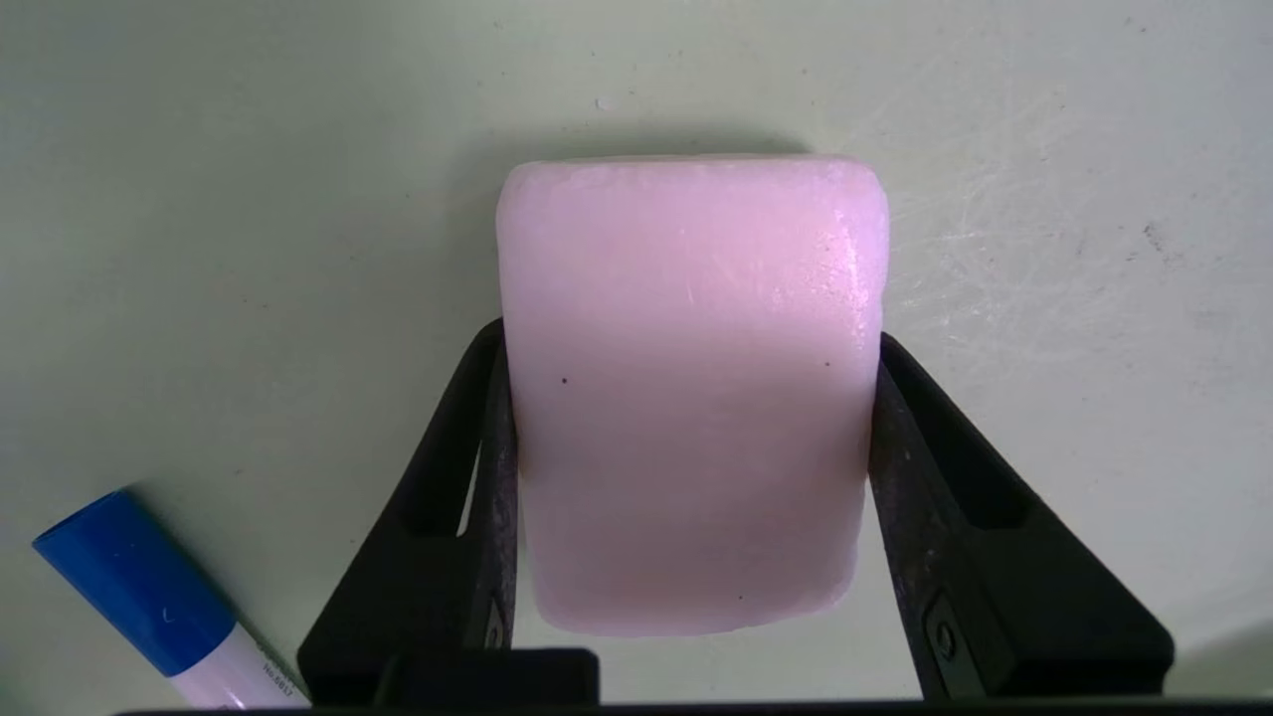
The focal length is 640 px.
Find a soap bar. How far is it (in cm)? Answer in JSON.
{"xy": [691, 265], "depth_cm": 10.3}
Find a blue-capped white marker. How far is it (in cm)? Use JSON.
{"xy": [107, 548], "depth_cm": 12.3}
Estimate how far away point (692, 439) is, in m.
0.112
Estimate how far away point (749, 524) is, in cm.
11.7
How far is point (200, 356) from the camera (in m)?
0.125
